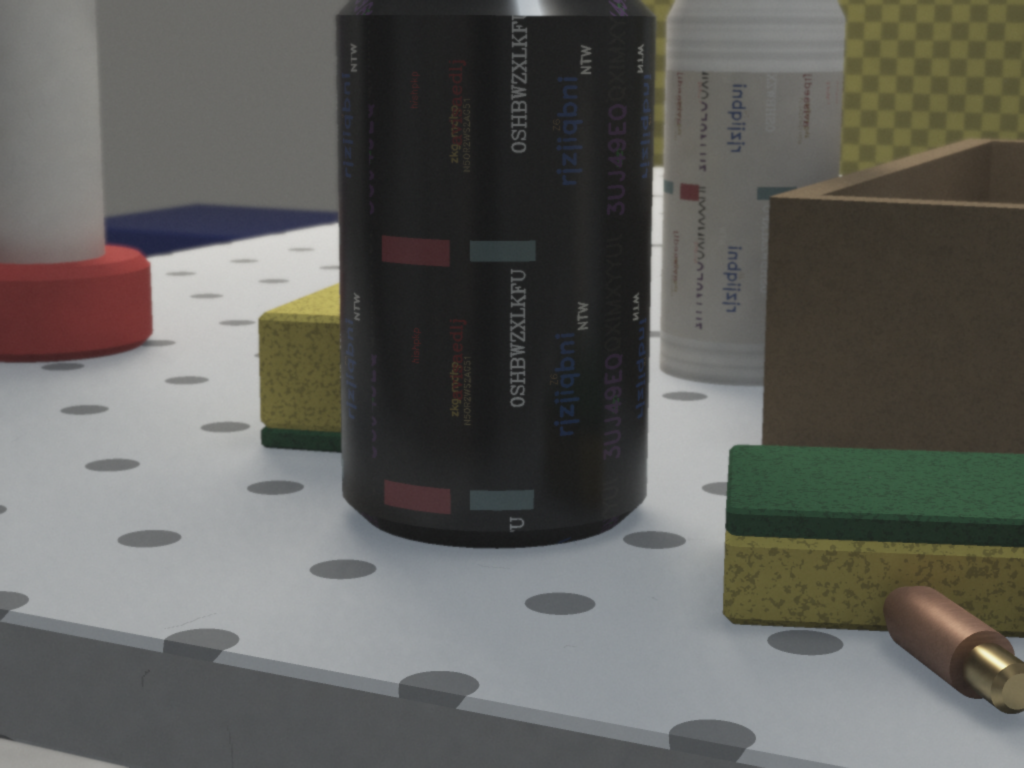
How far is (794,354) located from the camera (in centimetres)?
52.6

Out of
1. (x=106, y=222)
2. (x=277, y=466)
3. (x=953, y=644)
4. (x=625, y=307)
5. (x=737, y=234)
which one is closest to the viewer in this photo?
(x=953, y=644)

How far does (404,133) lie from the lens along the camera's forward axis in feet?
1.358

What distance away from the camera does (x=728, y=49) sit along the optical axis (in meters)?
0.608

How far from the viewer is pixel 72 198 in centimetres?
67.4

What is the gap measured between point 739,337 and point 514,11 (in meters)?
0.244

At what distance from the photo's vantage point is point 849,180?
0.576 meters

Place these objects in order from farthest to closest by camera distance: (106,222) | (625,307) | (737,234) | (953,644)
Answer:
1. (106,222)
2. (737,234)
3. (625,307)
4. (953,644)

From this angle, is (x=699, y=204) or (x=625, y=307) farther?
(x=699, y=204)

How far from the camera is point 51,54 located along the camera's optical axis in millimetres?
660

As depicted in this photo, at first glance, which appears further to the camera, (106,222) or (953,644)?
(106,222)

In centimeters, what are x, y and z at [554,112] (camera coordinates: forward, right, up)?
(40.9, 1.0, 6.2)

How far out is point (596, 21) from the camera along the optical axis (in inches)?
16.16

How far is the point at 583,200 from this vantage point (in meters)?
0.417

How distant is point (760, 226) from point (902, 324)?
115 mm

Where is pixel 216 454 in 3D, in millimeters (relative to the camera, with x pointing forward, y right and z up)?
(526, -86, -21)

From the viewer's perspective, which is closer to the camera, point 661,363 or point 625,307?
point 625,307

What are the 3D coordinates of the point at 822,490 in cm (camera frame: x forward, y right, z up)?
(38.8, 6.7, -2.3)

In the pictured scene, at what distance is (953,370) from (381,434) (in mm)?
173

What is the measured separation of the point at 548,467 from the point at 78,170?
1.043ft

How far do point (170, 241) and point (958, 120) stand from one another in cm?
114.9

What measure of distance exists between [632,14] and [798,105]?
0.204m

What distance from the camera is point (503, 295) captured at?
41.5 centimetres
